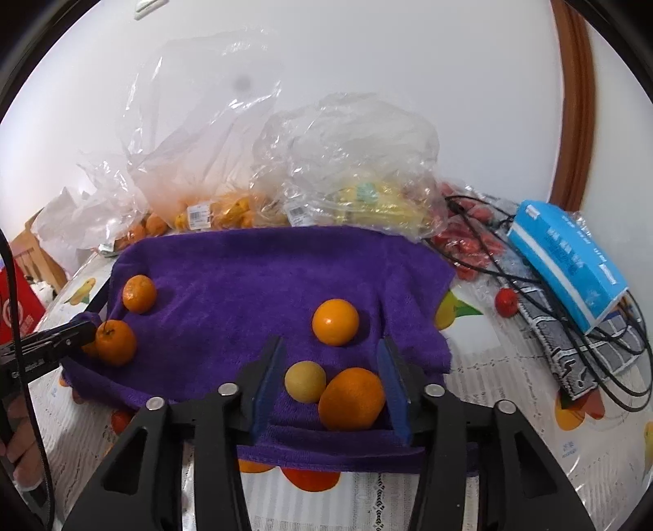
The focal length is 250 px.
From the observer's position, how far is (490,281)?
22.6 centimetres

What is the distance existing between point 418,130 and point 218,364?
0.736ft

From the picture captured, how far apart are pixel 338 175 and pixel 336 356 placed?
0.172 meters

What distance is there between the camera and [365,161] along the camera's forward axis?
212mm

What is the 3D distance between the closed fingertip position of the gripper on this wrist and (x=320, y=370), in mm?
30

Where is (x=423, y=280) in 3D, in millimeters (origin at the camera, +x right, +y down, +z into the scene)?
(83, 2, 218)

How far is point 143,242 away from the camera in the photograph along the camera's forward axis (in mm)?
269

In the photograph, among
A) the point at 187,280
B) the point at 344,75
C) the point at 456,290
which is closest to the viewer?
the point at 456,290

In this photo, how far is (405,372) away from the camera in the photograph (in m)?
0.083

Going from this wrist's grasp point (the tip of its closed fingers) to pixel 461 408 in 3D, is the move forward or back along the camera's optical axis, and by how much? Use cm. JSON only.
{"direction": "back", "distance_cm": 6.6}

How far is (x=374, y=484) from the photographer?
4.30 inches

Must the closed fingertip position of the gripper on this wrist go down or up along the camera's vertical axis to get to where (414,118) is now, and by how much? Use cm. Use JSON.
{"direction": "up", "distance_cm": 14.0}

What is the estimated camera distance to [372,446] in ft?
0.329

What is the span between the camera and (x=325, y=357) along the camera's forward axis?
0.176m

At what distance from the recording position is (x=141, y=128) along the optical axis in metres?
0.156

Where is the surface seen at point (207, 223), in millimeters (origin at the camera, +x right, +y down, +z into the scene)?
(-177, -78, 325)

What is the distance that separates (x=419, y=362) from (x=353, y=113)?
15.0 cm

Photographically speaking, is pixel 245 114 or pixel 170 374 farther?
pixel 245 114

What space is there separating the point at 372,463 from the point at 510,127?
1.668 ft

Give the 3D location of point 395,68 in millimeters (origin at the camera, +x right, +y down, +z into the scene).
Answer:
(98, -321, 277)

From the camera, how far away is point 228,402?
6.7cm

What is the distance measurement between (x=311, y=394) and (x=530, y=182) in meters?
0.527

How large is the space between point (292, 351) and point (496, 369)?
161 mm

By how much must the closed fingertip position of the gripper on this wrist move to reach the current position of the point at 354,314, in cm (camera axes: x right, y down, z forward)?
(1.5, -1.0, 4.7)

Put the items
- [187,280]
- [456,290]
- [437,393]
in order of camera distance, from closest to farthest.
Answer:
[437,393] < [456,290] < [187,280]

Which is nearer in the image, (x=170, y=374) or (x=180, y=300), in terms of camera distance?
(x=170, y=374)

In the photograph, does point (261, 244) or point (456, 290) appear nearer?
point (456, 290)
